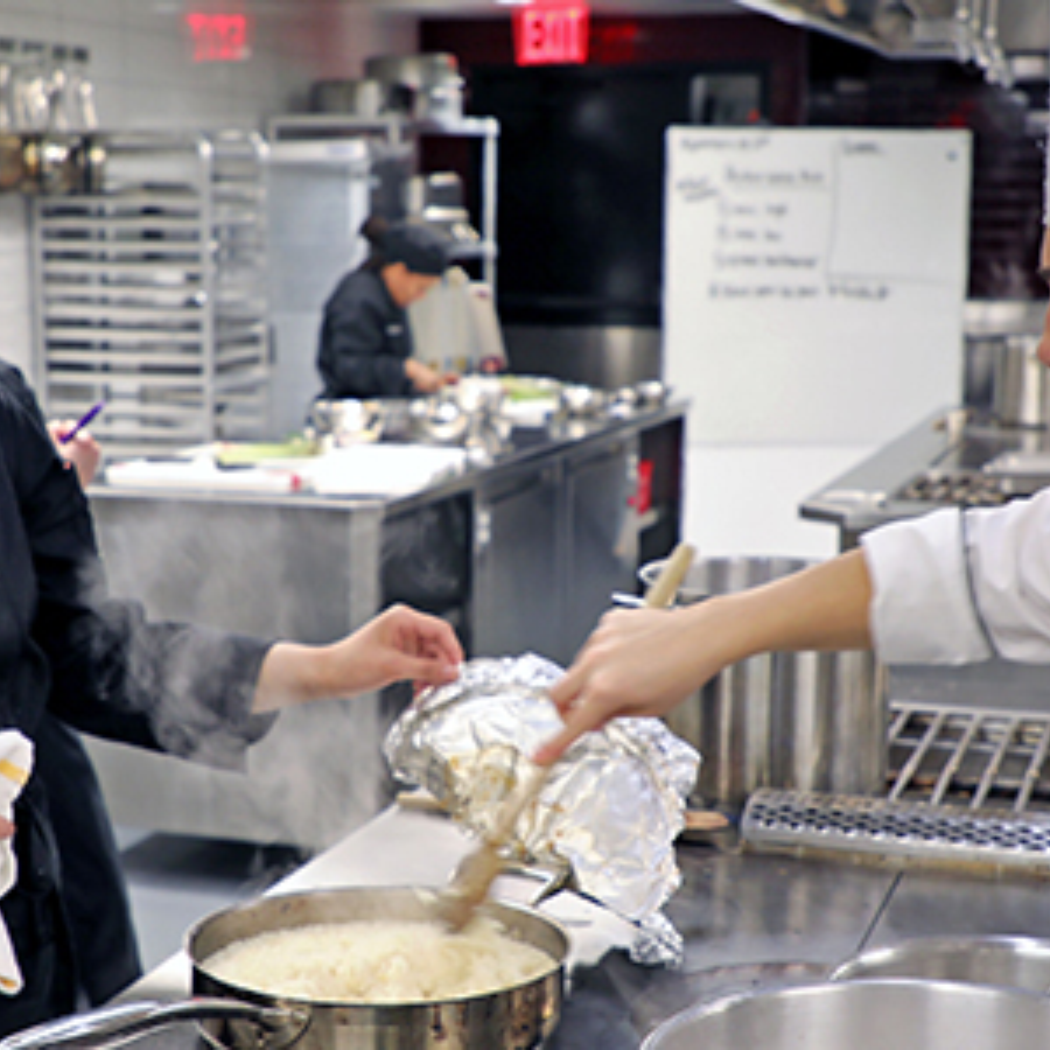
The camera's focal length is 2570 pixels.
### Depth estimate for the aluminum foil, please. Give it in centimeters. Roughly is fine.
approx. 203 cm

